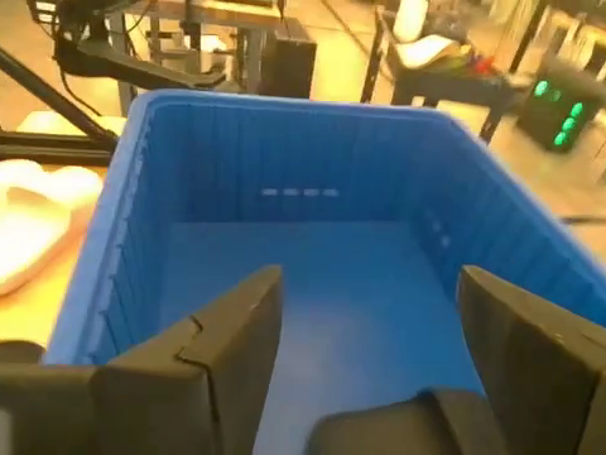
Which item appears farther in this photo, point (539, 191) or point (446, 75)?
point (539, 191)

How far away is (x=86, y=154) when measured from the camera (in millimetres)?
736

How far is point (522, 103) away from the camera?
11.258 ft

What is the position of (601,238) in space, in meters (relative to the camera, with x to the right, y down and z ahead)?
(1.770, 0.064, 2.289)

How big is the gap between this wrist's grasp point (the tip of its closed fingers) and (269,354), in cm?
3.0

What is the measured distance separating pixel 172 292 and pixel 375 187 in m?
0.346

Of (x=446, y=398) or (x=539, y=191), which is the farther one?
(x=539, y=191)

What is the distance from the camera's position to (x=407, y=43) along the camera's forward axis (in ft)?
6.498

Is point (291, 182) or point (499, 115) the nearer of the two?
point (291, 182)

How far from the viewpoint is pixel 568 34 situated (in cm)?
333.6

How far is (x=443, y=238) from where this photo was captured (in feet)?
2.014

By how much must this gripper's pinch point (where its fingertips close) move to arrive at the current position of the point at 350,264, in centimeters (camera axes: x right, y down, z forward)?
(5.5, 3.8, 50.9)

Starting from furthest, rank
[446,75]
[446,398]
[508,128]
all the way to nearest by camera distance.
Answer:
[508,128], [446,75], [446,398]

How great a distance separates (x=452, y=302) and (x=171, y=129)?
456 millimetres

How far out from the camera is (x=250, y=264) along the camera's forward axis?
1.952ft

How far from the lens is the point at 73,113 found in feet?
2.267

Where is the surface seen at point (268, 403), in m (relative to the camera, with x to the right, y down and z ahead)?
(-0.036, 0.186, 0.434)

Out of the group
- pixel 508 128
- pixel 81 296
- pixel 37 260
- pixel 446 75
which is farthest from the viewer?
pixel 508 128

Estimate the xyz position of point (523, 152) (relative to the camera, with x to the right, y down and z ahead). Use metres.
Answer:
(1.741, -0.593, 3.096)

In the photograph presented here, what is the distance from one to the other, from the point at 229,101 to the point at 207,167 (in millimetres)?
103

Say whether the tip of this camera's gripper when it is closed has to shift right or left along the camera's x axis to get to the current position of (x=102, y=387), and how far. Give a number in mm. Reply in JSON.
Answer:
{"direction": "left", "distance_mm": 38}

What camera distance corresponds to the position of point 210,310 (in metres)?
0.082

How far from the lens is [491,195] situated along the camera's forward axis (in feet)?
1.636

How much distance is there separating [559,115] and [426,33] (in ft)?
5.515

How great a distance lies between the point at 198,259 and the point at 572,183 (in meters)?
3.038

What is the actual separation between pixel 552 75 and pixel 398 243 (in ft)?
10.646

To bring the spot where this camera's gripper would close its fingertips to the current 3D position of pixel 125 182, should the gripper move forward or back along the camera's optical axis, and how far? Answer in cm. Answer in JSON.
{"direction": "forward", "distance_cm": 25.5}
